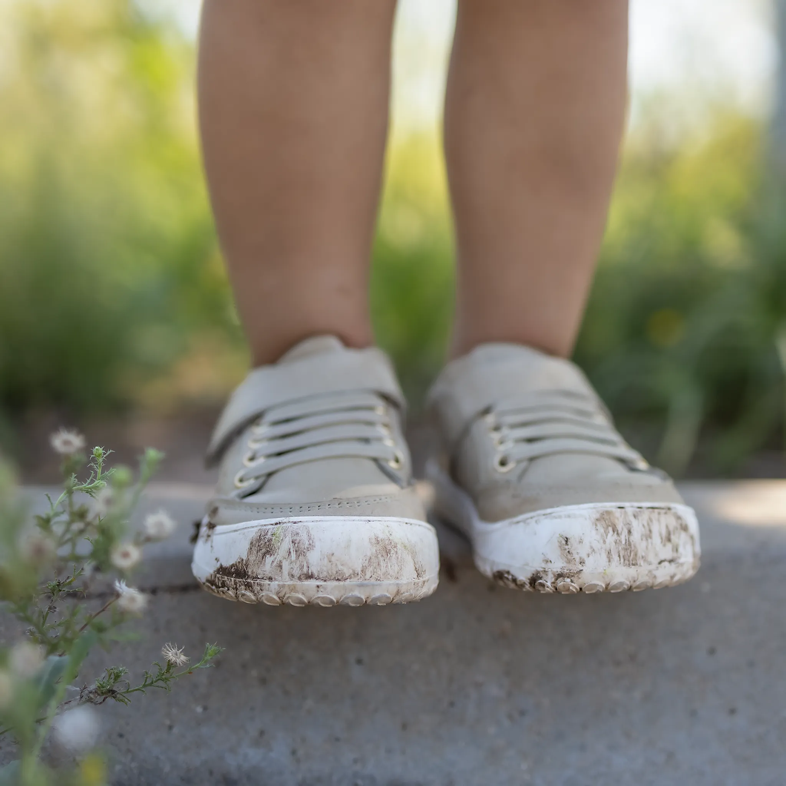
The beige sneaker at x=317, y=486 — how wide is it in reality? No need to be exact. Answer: 0.08 metres
